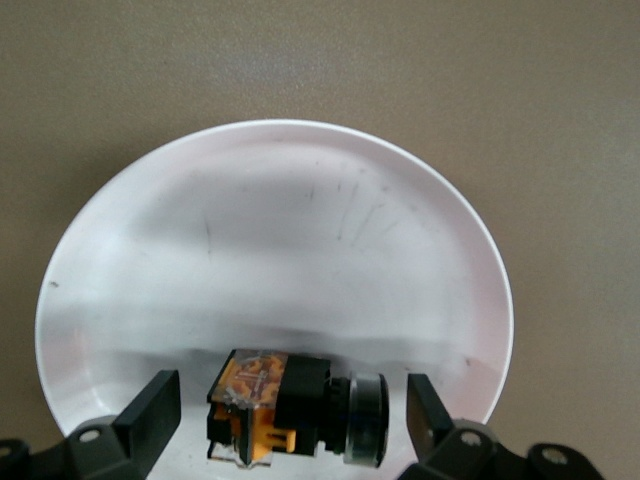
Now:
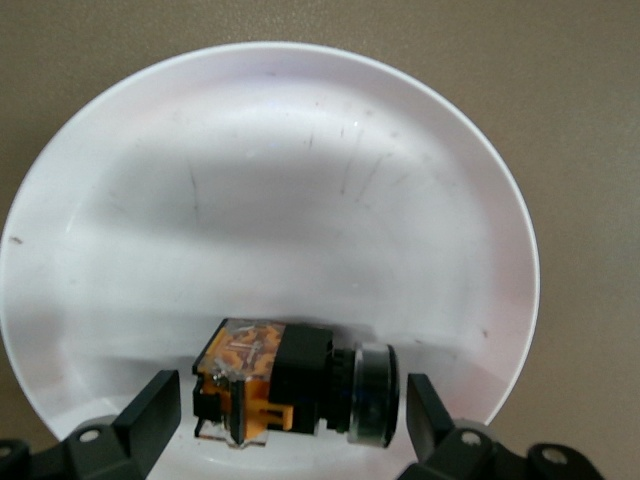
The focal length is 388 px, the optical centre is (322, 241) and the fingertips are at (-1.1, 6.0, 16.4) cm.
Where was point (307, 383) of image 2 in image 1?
[308, 410]
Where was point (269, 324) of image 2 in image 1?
[273, 354]
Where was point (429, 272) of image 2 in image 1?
[416, 307]
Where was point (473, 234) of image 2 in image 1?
[455, 274]
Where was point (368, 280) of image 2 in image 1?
[362, 313]
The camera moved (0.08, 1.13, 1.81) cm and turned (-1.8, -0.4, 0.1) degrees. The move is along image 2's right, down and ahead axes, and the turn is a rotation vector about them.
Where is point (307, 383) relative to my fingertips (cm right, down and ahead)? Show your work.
Match in image 1: (308, 410)
Lens distortion: small
Corrected for the turn = (308, 410) rotated by (1.8, 0.4, -0.1) degrees = (311, 396)
Parallax in y = 396 - 383 = 13 px
Pixels from centre = 396 - 241 = 155 px
Depth = (focal length * move down - pixels from centre * move ahead) / parallax = (388 * 1.13 - 155 * 1.81) / 13 = (438.44 - 280.55) / 13 = 157.89 / 13 = 12.1 cm
Right of the camera = (x - centre x) * depth / focal length = (307 - 322) * 12.1 / 388 = -0.5 cm
Down from the camera = (y - centre y) * depth / focal length = (383 - 241) * 12.1 / 388 = 4.4 cm
From the fingertips = (right, down, depth) - fingertips = (-0.5, 4.4, 12.1) - (-1.1, 6.0, 16.4) = (0.6, -1.6, -4.3) cm
Between the fingers? no
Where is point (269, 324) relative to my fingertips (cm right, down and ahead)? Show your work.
Match in image 1: (273, 354)
Lens distortion: small
Corrected for the turn = (273, 354) rotated by (1.8, 0.4, -0.1) degrees = (276, 341)
Parallax in y = 341 - 324 = 17 px
Pixels from centre = 341 - 241 = 100 px
Depth = (focal length * move down - pixels from centre * move ahead) / parallax = (388 * 1.13 - 100 * 1.81) / 17 = (438.44 - 181) / 17 = 257.44 / 17 = 15.1 cm
Right of the camera = (x - centre x) * depth / focal length = (269 - 322) * 15.1 / 388 = -2.1 cm
Down from the camera = (y - centre y) * depth / focal length = (324 - 241) * 15.1 / 388 = 3.2 cm
From the fingertips = (right, down, depth) - fingertips = (-2.1, 3.2, 15.1) - (-1.1, 6.0, 16.4) = (-1.0, -2.8, -1.3) cm
Between the fingers? no
